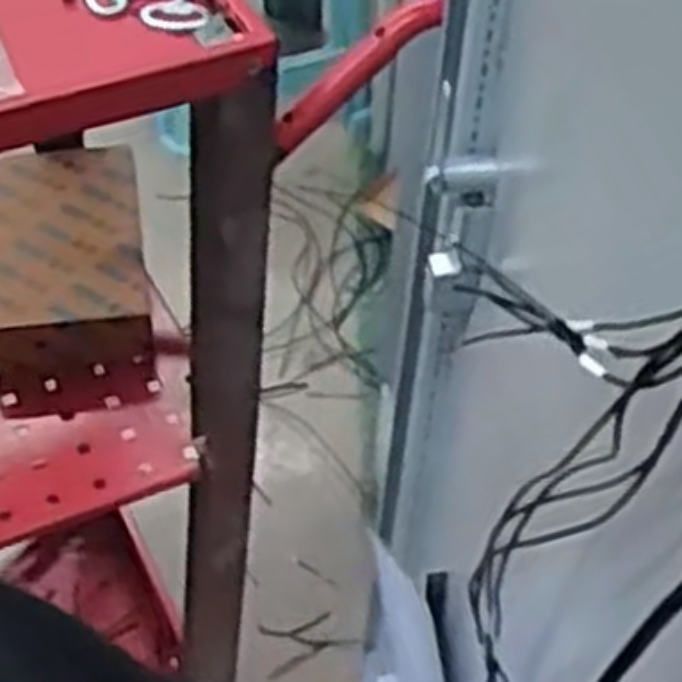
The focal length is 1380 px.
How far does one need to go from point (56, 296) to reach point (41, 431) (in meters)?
0.105

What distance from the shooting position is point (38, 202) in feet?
3.716

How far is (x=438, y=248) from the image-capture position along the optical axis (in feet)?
2.962

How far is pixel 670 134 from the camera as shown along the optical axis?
806mm

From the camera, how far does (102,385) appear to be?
1.068 m

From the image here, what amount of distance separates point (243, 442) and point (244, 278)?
0.590ft

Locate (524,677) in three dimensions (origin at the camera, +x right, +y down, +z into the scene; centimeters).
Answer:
(10.7, 19.7, 81.9)

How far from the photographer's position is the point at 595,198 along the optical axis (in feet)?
2.811

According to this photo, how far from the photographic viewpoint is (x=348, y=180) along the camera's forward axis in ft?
6.967

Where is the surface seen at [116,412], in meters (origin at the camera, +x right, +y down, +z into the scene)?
(-0.174, 0.055, 1.062)

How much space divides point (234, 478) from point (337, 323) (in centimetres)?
86.0

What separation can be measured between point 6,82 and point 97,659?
0.489m

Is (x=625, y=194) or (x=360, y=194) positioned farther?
(x=360, y=194)

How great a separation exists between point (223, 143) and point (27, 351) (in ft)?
1.087

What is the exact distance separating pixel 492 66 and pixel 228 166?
0.548ft

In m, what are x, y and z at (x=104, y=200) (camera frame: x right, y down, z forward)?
(-0.195, -0.116, 1.120)

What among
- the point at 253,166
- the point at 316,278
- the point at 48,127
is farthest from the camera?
the point at 316,278

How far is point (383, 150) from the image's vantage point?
6.919 ft

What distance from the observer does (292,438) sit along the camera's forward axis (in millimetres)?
1800

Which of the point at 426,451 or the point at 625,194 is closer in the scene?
the point at 625,194

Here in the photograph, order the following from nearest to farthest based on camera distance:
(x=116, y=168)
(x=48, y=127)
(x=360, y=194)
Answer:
1. (x=48, y=127)
2. (x=116, y=168)
3. (x=360, y=194)

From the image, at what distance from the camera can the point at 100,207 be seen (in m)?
1.119

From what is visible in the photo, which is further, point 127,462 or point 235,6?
point 127,462
